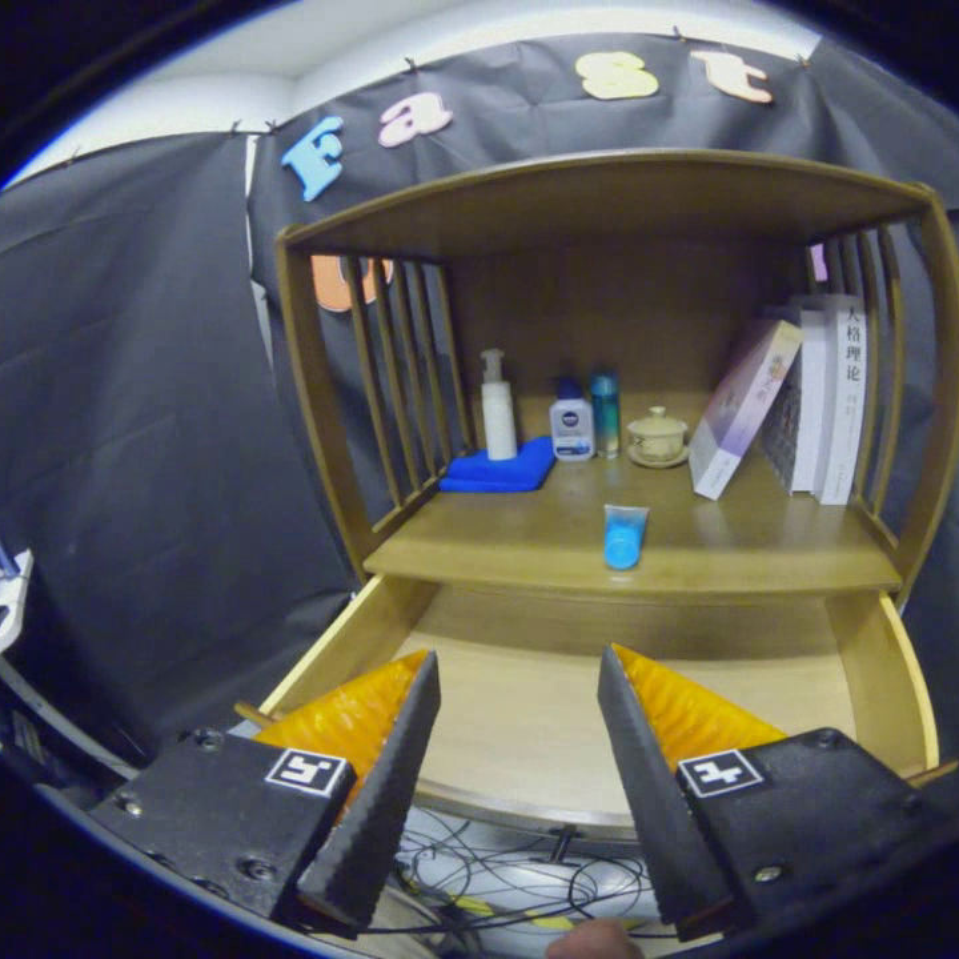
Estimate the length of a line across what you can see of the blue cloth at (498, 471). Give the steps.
Actual span ~ 16.7 cm
Edges: (439, 485), (553, 459)
Span in the image = sqrt((553 - 439)**2 + (485 - 459)**2) = 117 px
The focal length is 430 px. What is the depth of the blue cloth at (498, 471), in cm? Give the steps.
Depth = focal length * actual span / span in the image = 430 * 16.7 / 117 = 61.4 cm
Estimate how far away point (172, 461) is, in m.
0.826
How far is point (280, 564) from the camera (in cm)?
116.7
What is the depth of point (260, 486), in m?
1.086
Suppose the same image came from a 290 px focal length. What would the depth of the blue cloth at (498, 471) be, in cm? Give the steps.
Depth = focal length * actual span / span in the image = 290 * 16.7 / 117 = 41.4 cm
